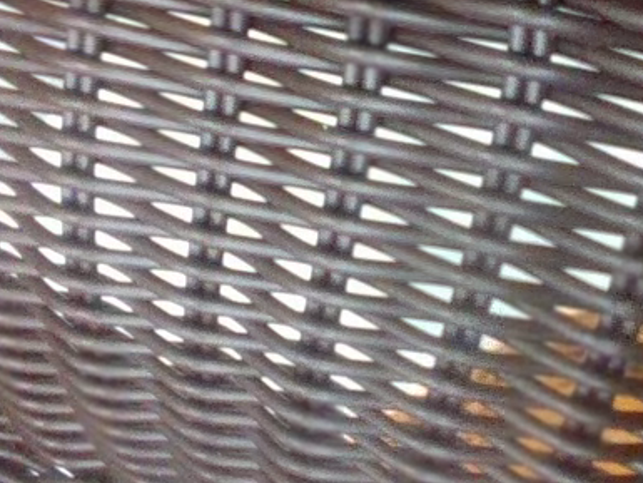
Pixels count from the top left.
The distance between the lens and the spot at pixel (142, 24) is 18 cm.
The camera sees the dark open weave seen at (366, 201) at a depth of 18 cm.
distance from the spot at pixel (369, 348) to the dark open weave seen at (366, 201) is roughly 3 cm
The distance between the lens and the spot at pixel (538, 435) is 18 cm.
